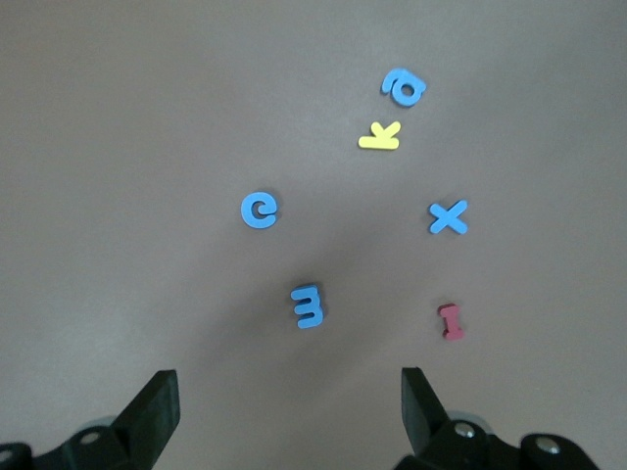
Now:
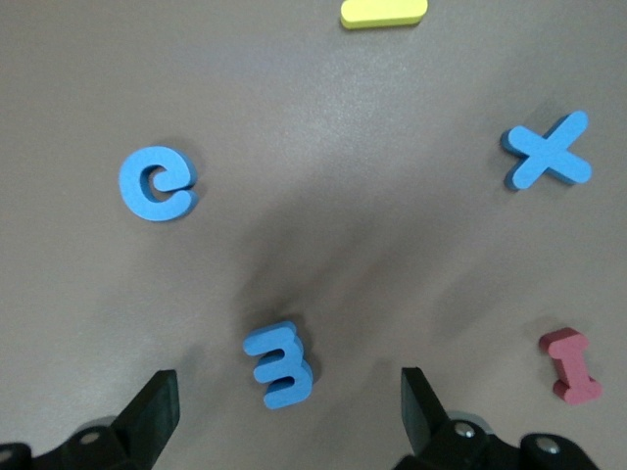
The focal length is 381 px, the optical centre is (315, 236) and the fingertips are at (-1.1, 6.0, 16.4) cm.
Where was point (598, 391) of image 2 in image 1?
[463, 335]
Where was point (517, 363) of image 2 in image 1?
[425, 319]
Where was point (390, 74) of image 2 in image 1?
[378, 170]
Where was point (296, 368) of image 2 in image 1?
[316, 308]
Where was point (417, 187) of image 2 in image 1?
[386, 226]
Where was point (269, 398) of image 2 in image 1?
[300, 322]
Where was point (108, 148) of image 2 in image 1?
[236, 189]
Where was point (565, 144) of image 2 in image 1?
[456, 214]
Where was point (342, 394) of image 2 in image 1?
[336, 325]
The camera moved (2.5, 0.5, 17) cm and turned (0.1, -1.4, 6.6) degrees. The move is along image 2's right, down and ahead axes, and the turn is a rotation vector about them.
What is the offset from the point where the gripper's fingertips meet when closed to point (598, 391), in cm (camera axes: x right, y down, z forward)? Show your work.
Match in image 1: (463, 335)
Lens distortion: small
Corrected for the turn = (463, 335) rotated by (-0.1, 1.4, -6.6) degrees = (484, 318)
Disparity in x = 484 − 598 = -114 px
Pixels from centre = 484 − 315 = 169 px
Depth = (focal length × move right − pixels from centre × move ahead) / disparity = (381 × 2.5 − 169 × 17) / (-114) = (952.5 − 2873) / (-114) = -1920.5 / (-114) = 16.8 cm
Right of the camera = (x − centre x) × depth / focal length = (598 − 315) × 16.8 / 381 = 12.5 cm
Down from the camera = (y − centre y) × depth / focal length = (391 − 236) × 16.8 / 381 = 6.8 cm
Offset = (right, down, depth) − fingertips = (12.5, 6.8, 16.8) − (-1.1, 6.0, 16.4) = (13.6, 0.8, 0.4) cm
Between the fingers? no
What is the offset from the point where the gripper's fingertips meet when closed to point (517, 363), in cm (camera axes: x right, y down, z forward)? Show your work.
Match in image 1: (425, 319)
Lens distortion: small
Corrected for the turn = (425, 319) rotated by (-0.1, 1.4, -6.6) degrees = (444, 306)
Disparity in x = 444 − 517 = -73 px
Pixels from centre = 444 − 315 = 129 px
Depth = (focal length × move right − pixels from centre × move ahead) / disparity = (381 × 2.5 − 129 × 17) / (-73) = (952.5 − 2193) / (-73) = -1240.5 / (-73) = 17.0 cm
Right of the camera ≈ 9.1 cm
Down from the camera ≈ 5.8 cm
Offset = (right, down, depth) − fingertips = (9.1, 5.8, 17.0) − (-1.1, 6.0, 16.4) = (10.2, -0.2, 0.6) cm
Between the fingers? no
